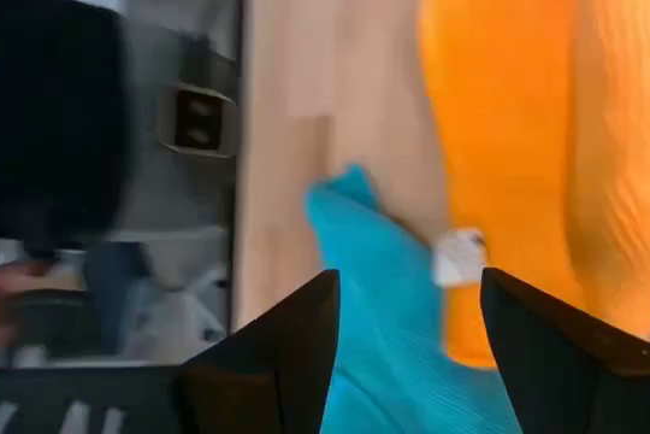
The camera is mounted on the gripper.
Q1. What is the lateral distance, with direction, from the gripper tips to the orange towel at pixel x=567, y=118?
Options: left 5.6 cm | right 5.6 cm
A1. right 5.6 cm

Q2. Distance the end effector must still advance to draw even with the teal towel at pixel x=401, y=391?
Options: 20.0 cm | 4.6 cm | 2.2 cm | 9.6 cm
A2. 4.6 cm

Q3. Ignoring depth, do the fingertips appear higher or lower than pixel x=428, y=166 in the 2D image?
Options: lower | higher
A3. lower

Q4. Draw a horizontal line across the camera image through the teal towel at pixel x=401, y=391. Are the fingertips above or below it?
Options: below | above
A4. above

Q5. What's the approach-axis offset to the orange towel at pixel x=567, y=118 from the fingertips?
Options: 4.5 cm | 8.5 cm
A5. 4.5 cm

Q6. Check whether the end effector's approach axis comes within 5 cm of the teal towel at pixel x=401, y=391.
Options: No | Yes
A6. No

